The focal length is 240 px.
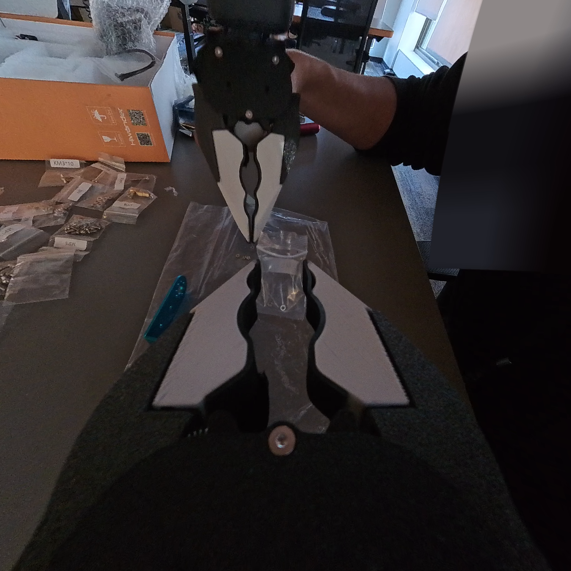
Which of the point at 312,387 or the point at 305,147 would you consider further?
the point at 305,147

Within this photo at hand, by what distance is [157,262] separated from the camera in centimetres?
23.8

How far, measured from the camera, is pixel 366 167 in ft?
1.32

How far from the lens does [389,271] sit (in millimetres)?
269

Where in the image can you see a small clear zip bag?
(281, 287)

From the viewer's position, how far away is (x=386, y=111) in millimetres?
340

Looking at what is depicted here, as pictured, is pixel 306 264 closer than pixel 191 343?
No

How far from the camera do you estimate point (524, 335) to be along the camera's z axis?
8.72 inches

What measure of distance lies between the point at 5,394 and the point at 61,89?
308mm

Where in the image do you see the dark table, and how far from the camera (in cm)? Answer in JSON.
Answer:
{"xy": [355, 216], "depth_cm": 32.2}

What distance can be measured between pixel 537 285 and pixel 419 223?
5.280ft

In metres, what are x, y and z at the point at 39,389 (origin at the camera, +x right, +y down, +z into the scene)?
(-0.167, 0.071, 0.162)

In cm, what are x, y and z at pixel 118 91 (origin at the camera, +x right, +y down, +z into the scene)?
(-18.8, -21.9, 27.1)

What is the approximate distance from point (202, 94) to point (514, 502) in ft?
1.37

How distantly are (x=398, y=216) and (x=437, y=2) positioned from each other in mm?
4592

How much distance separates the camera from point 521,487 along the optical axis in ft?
0.64

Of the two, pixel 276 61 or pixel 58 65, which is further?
pixel 58 65

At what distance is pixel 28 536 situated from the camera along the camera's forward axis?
124mm

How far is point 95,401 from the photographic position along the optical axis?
16.2 centimetres
